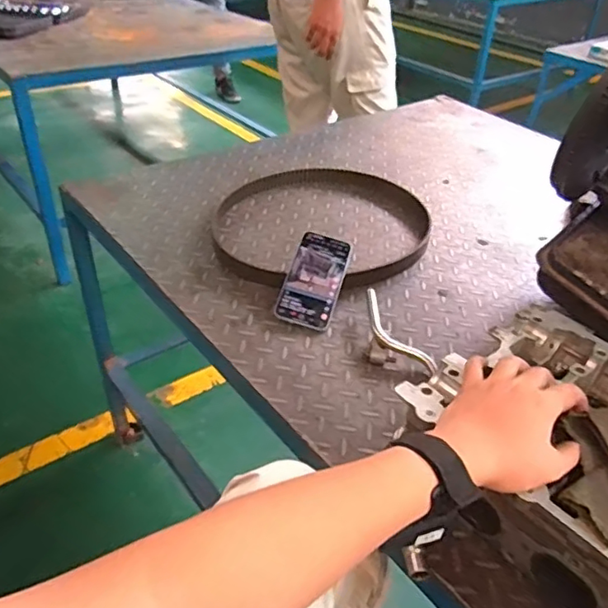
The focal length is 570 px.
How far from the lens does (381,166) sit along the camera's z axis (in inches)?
45.24

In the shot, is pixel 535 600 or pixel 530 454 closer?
pixel 530 454

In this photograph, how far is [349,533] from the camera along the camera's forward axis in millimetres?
337

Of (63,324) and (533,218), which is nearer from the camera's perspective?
(533,218)

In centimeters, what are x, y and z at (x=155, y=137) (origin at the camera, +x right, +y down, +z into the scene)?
(-70.6, -79.4, 272.1)

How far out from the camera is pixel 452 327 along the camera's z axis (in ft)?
2.574

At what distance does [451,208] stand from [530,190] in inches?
7.09

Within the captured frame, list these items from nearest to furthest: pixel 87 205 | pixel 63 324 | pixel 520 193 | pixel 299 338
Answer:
pixel 299 338
pixel 87 205
pixel 520 193
pixel 63 324

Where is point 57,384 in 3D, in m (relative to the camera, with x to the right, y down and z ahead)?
(-0.657, 0.215, 1.539)

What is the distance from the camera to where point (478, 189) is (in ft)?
3.591

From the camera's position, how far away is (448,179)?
1.121 metres

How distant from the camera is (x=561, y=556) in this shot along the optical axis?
467 mm

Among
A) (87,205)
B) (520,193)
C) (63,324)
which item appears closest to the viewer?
(87,205)

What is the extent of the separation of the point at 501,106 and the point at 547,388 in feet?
8.205

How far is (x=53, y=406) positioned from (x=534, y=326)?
126.7 centimetres

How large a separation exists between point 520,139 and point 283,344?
0.856 meters

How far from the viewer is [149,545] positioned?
0.287 meters

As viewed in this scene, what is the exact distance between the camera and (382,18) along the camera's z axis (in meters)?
1.414

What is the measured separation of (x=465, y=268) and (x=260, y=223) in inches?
13.56

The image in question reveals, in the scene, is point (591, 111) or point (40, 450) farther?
point (40, 450)

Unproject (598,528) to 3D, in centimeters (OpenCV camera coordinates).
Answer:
(20.8, 15.8, 39.6)

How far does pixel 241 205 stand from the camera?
38.89 inches

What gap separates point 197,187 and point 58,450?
75.7cm
